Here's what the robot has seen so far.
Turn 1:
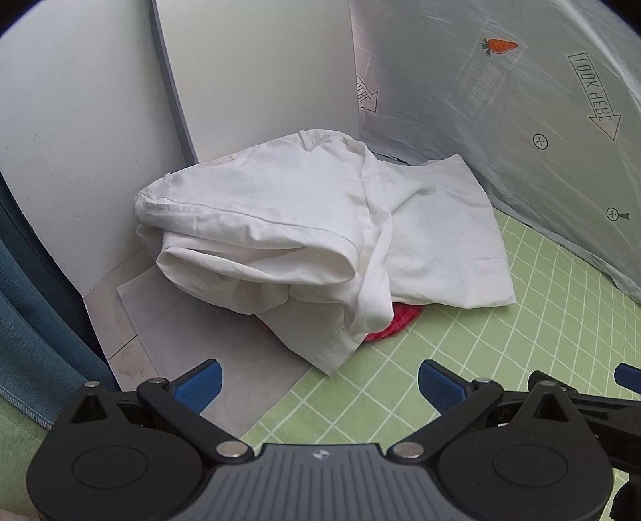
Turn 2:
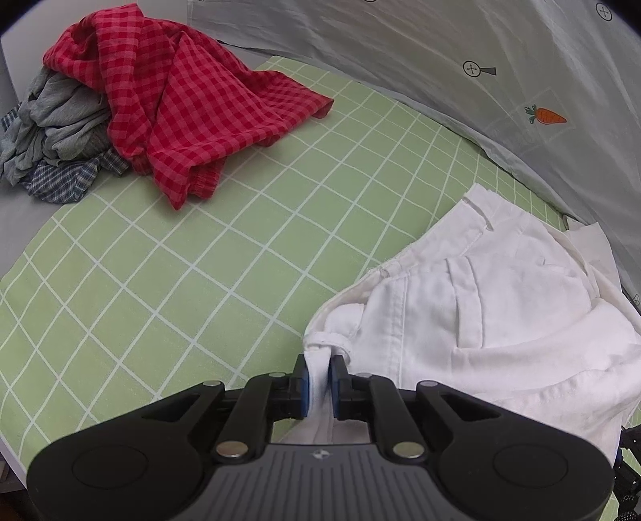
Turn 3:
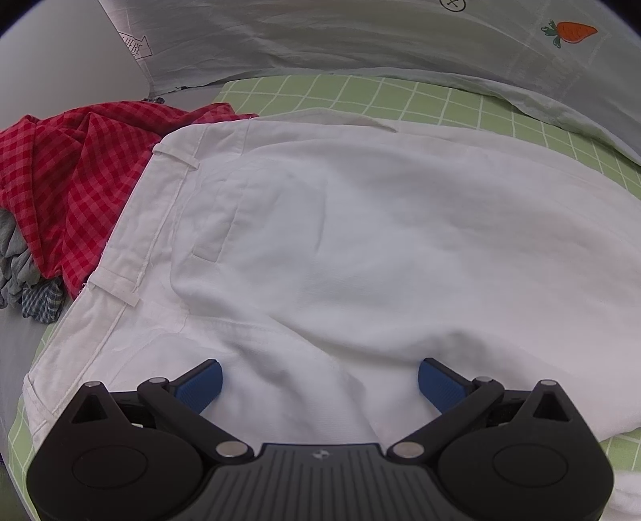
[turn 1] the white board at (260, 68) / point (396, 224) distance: 32.1 cm
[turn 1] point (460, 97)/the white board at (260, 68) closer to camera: the white board at (260, 68)
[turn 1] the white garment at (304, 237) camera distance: 22.6 cm
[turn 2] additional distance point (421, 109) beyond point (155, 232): 16.1 cm
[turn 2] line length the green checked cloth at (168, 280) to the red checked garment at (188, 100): 16.9 cm
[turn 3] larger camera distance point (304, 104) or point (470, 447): point (304, 104)
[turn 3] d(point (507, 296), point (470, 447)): 11.4 cm
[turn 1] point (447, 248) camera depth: 35.0 cm
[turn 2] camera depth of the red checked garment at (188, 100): 21.6 cm
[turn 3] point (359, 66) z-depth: 29.6 cm
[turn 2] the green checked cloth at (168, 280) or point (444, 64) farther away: point (444, 64)
